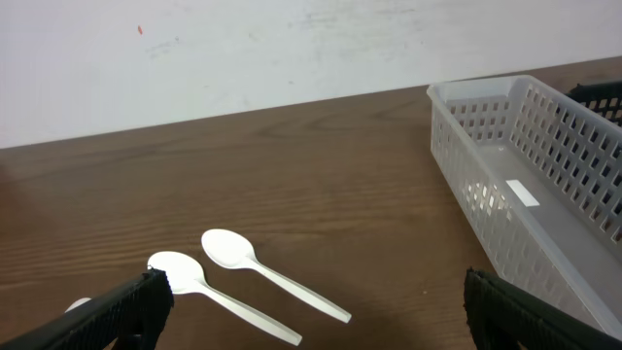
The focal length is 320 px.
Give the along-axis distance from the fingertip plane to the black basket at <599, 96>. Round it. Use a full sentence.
For the fingertips to be even with the black basket at <599, 96>, the arm must advance 27 cm.

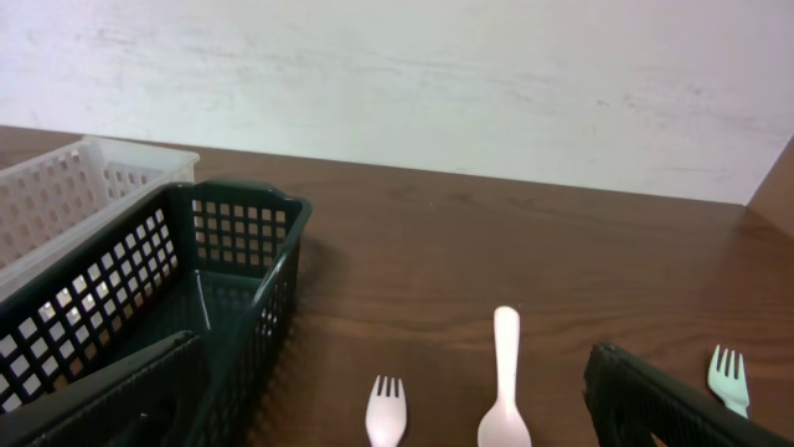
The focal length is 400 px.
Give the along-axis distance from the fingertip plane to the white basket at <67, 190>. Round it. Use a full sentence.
For the fingertips to be even with the white basket at <67, 190>, the arm must advance 27 cm.

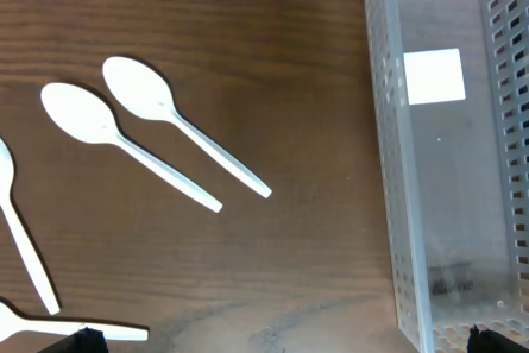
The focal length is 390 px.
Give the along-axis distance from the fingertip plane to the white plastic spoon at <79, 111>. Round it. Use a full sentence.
For the fingertips to be even with the white plastic spoon at <79, 111>, the arm must advance 25 cm.

